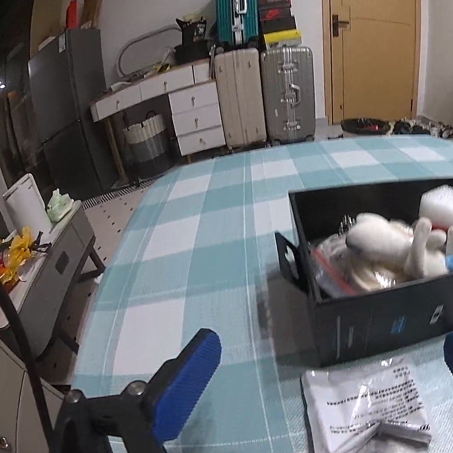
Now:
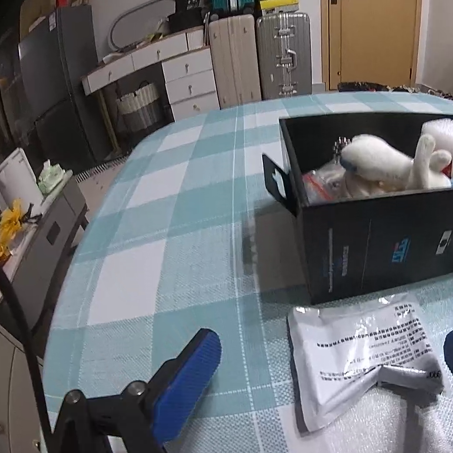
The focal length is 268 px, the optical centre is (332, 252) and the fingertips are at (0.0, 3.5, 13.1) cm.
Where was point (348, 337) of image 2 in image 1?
[353, 397]
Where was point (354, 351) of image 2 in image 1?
[358, 407]
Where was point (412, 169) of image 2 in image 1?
[410, 252]
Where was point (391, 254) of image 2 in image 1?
[390, 328]
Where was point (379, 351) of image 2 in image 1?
[379, 407]
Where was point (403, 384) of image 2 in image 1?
[398, 435]
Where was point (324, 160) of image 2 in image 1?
[330, 232]
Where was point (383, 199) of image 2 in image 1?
[384, 292]
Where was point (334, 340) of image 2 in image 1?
[342, 399]
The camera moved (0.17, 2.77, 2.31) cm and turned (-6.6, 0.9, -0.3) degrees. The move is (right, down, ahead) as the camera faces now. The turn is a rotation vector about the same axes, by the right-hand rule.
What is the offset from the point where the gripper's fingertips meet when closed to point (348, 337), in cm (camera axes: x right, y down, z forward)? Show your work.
Same point in image 1: (353, 397)
Lens distortion: too large to triangulate
Estimated depth ≈ 13.7 cm
Right of the camera ≈ 0.8 cm
Down from the camera ≈ 4.5 cm
From the fingertips = (right, down, depth) - fingertips = (0.8, 4.5, 13.7) - (0.0, 3.5, 13.1) = (0.8, 1.0, 0.6) cm
Between the fingers? maybe
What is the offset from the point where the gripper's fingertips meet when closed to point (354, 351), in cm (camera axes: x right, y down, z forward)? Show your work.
Same point in image 1: (358, 407)
Lens distortion: too large to triangulate
Estimated depth ≈ 13.0 cm
Right of the camera ≈ 1.1 cm
Down from the camera ≈ 5.0 cm
From the fingertips = (right, down, depth) - fingertips = (1.1, 5.0, 13.0) - (0.0, 3.5, 13.1) = (1.1, 1.5, -0.1) cm
Between the fingers? maybe
